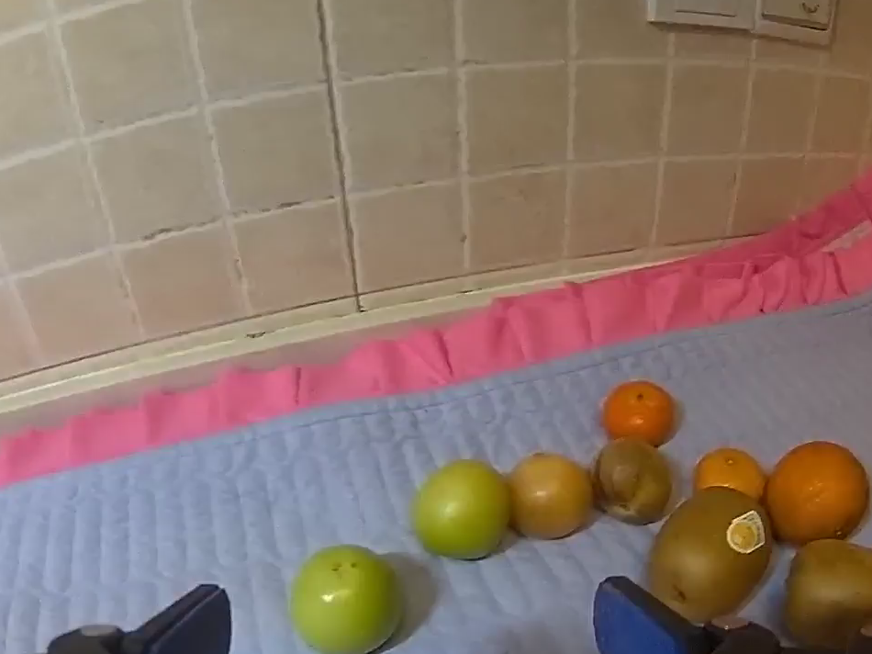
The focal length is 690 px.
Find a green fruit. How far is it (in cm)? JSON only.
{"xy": [344, 593], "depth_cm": 27.5}
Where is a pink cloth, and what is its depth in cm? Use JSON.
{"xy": [793, 265], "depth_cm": 46.3}
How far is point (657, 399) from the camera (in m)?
0.367
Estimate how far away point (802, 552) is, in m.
0.279
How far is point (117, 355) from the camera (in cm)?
43.2
